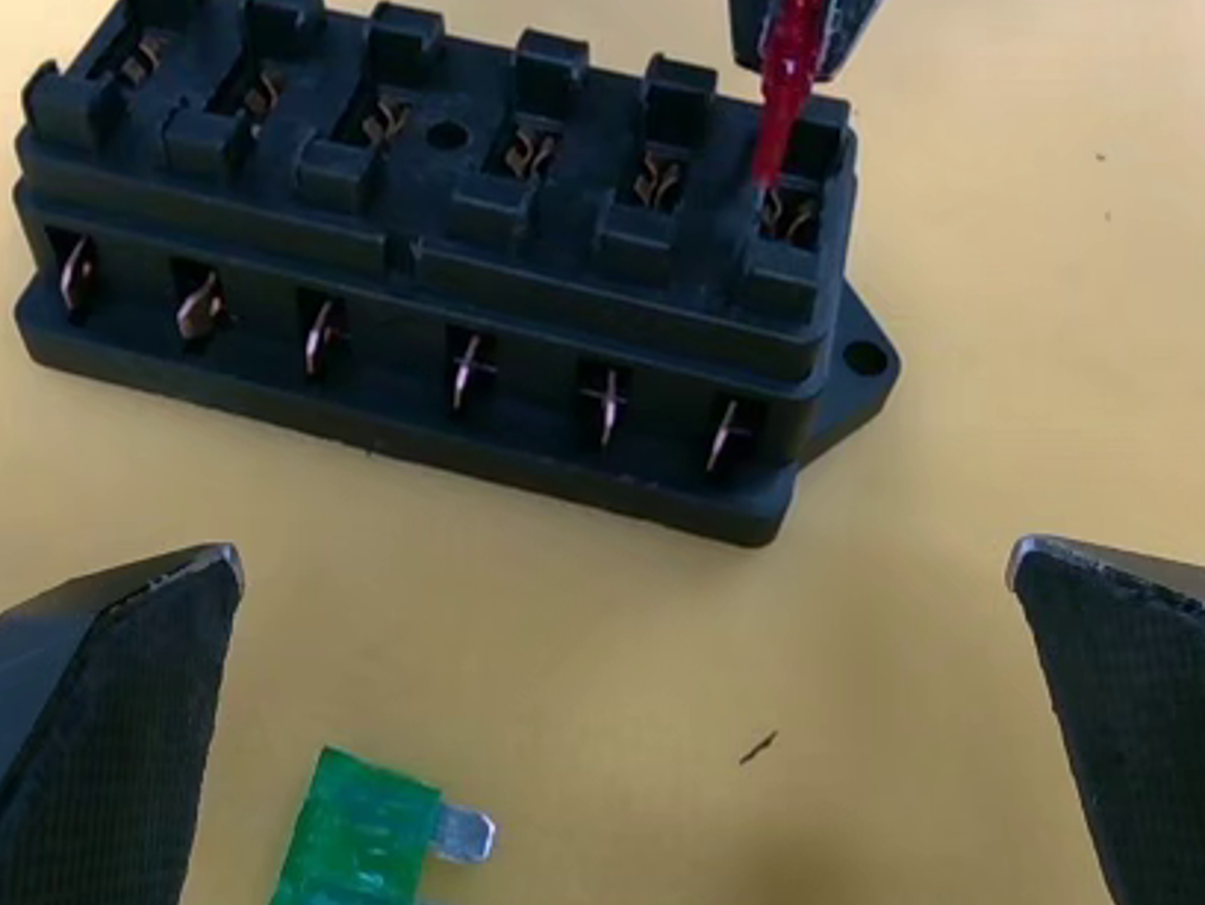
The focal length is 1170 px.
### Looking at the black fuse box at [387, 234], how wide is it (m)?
0.052 meters

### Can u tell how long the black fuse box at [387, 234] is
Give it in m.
0.106 meters

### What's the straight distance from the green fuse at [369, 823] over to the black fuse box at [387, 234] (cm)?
6.1 centimeters

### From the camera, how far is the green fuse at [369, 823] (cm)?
11.1 centimeters

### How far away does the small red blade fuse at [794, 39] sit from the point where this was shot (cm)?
11.2 centimeters

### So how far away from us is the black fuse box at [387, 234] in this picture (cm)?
12.7 centimeters

